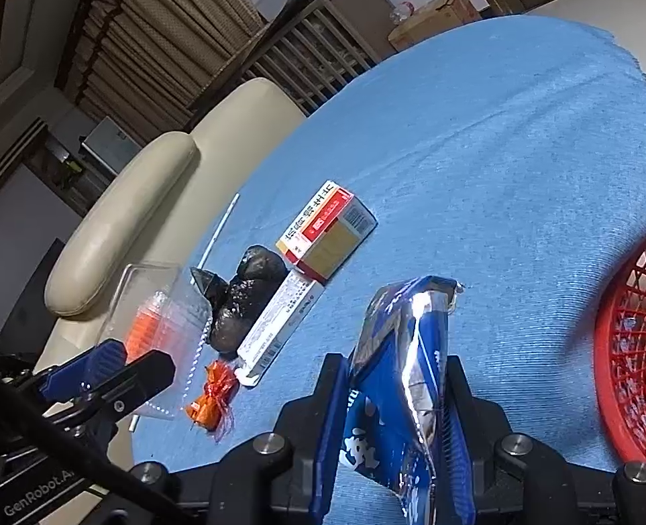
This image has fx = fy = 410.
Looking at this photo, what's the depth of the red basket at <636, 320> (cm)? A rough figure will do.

22 cm from the camera.

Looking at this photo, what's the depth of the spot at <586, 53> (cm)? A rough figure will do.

31 cm from the camera.

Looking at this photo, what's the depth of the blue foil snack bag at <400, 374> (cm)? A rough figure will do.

10 cm from the camera.

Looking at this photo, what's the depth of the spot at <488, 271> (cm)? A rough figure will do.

25 cm from the camera.

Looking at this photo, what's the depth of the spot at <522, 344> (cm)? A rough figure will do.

19 cm from the camera.

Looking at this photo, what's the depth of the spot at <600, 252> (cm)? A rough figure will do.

19 cm from the camera.

